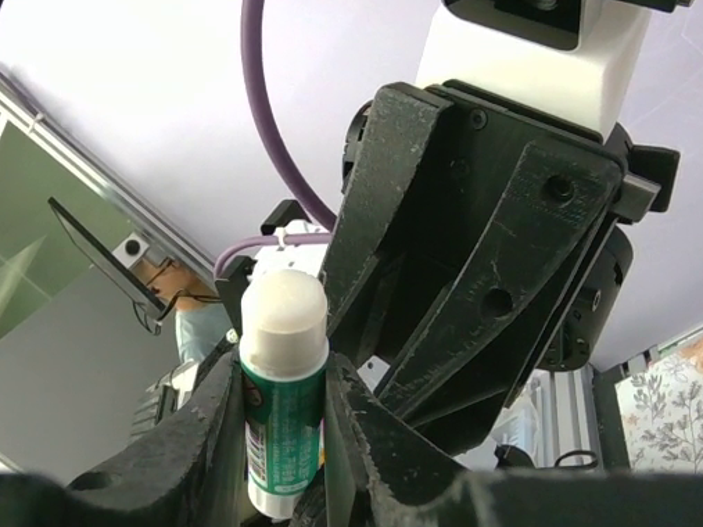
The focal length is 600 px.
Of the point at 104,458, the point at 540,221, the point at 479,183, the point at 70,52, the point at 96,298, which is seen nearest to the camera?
the point at 540,221

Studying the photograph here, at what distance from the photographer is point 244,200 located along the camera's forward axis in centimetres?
86.0

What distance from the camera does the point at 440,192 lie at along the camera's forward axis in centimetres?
18.9

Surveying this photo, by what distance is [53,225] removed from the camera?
3047mm

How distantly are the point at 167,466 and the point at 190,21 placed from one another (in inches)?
30.34

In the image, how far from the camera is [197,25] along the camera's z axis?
74.8 cm

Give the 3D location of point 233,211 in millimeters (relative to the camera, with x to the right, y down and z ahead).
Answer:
(-174, -76, 873)

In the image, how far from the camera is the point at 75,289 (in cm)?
251.3

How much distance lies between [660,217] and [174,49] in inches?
24.93

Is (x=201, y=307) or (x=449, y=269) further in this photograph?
(x=201, y=307)

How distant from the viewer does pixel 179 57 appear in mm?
774

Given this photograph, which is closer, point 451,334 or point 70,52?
point 451,334

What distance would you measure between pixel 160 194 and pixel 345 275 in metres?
0.771

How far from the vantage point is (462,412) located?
0.200m

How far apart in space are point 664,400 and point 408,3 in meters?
0.515

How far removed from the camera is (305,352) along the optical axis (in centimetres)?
11.9

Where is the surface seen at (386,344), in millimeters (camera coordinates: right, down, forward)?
(12, 29, 213)

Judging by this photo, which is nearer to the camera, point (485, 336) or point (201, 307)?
point (485, 336)

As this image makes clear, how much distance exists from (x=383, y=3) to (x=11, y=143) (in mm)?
2781

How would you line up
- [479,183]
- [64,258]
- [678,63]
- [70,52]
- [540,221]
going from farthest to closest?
[64,258] → [70,52] → [678,63] → [479,183] → [540,221]

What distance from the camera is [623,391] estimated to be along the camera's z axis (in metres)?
0.734

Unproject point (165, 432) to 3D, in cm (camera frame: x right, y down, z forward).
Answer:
(-2.9, 2.6, 8.9)

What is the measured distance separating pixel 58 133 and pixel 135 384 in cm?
163.6
